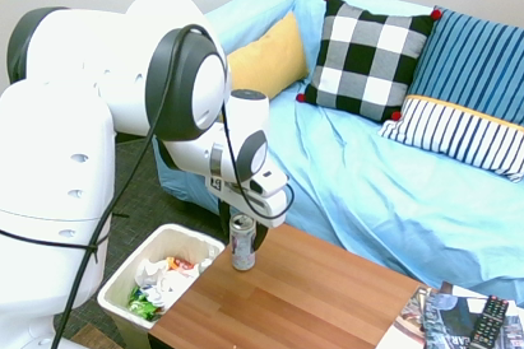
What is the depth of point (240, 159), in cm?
83.9
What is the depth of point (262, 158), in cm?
89.2
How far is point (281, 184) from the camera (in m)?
0.968
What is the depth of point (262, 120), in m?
0.897
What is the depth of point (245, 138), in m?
0.844
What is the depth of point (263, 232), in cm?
106.7
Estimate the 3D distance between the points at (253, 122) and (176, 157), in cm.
14.4
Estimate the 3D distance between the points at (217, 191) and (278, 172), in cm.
16.1
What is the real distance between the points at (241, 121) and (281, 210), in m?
0.208
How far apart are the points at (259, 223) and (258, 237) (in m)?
0.039
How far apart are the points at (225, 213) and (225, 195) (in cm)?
5.6
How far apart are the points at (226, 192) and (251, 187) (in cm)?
10.6
